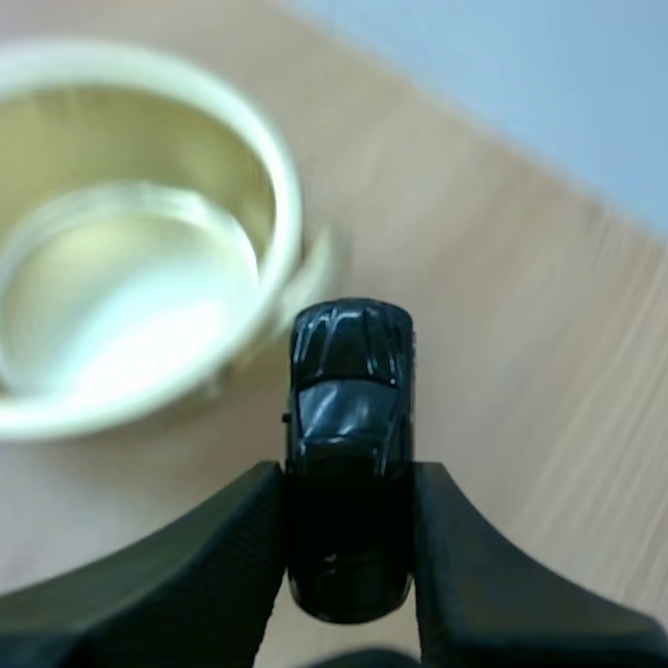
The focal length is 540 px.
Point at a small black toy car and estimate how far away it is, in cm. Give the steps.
Pixel: (350, 418)
Edges: (346, 622), (351, 298)
Apparent size = √((351 - 346)² + (622 - 298)²) = 324 px
Real size ≈ 6.9 cm
Depth = focal length · real size / apparent size = 540 · 6.9 / 324 = 11.5 cm
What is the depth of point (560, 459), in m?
0.249
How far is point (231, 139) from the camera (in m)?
0.217
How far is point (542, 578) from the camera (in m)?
0.068
